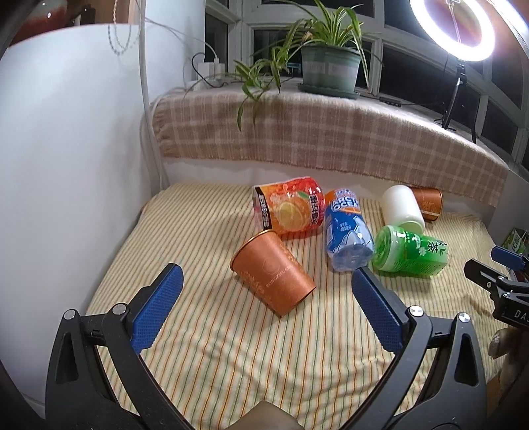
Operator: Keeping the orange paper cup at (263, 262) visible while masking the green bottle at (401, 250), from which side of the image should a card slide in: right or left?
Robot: right
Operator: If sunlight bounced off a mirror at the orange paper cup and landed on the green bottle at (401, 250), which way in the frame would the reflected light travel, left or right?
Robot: right
